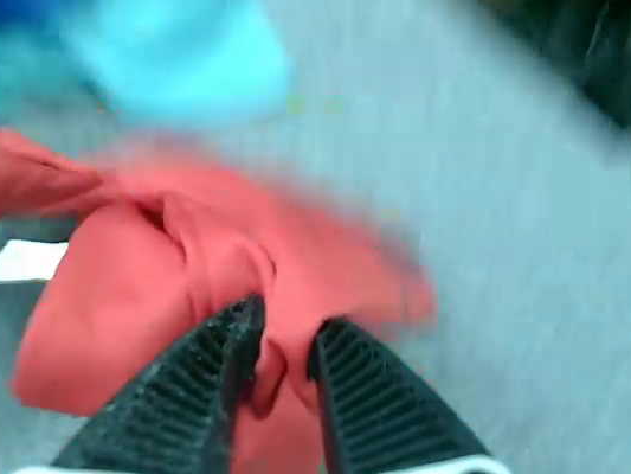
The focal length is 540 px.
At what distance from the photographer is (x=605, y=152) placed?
0.382 meters

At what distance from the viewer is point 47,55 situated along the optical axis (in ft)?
0.980

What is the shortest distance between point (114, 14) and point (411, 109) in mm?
189

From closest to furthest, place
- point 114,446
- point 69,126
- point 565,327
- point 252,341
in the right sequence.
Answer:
point 114,446 → point 252,341 → point 69,126 → point 565,327

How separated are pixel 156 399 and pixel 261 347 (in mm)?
33

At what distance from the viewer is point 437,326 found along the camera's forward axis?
0.312 m

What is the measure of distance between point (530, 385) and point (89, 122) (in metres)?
0.293

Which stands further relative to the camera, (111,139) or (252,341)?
(111,139)

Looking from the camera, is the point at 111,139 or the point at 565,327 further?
the point at 565,327

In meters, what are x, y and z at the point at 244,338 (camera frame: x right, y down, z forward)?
(-0.015, 0.022, 0.116)

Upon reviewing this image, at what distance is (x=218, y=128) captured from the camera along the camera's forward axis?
31.2cm

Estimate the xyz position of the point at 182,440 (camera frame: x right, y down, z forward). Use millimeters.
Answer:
(-21, 33, 87)

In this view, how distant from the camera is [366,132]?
33.7cm

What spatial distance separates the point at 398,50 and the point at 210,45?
12.5 centimetres

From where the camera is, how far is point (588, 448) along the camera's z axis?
0.318 meters

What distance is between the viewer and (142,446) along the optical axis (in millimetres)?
85

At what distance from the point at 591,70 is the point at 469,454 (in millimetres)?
1424

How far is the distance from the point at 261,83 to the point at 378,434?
0.274m

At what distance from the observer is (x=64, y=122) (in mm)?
292

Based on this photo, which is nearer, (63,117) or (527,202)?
(63,117)

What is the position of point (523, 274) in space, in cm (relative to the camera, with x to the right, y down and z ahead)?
(13.0, 2.3, 33.7)

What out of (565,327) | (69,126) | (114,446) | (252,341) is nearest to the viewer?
(114,446)

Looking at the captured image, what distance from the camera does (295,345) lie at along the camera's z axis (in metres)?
0.123
